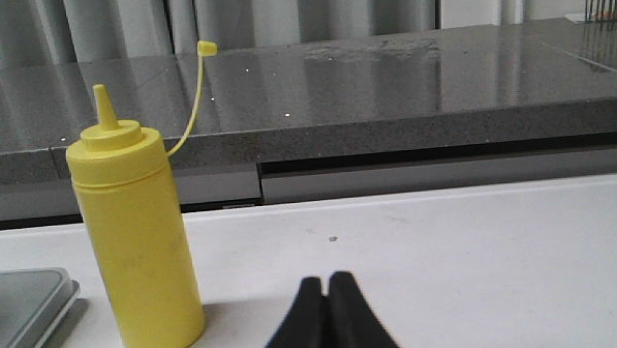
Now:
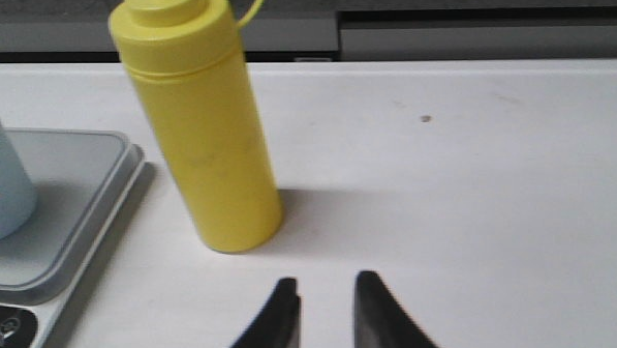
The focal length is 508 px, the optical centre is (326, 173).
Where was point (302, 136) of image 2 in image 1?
[227, 262]
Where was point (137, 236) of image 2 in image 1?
out of view
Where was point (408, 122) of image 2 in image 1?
[318, 243]
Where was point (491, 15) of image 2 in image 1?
[381, 161]
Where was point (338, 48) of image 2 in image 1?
[260, 195]
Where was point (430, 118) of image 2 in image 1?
[337, 238]
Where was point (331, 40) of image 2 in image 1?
[254, 189]
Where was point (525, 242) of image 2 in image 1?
[417, 322]
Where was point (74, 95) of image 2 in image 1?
[18, 251]
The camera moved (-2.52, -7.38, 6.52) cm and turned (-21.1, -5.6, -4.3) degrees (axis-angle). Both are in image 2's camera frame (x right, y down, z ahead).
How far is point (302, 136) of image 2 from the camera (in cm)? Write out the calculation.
In image 1: (227, 262)
Lens distortion: small
With the camera's turn undone = (227, 262) rotated by (21.1, 5.6, 4.3) degrees = (279, 67)
Parallax in y = 67 - 136 = -69 px
Pixels from centre = 67 - 173 = -106 px
Depth = (focal length * move down - pixels from centre * move ahead) / parallax = (508 * (-7.38) - (-106) * 6.52) / (-69) = (-3749.04 - (-691.12)) / (-69) = -3057.92 / (-69) = 44.3 cm
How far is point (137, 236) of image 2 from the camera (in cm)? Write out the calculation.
In image 1: out of view, so can't triangulate
Depth: about 37.1 cm
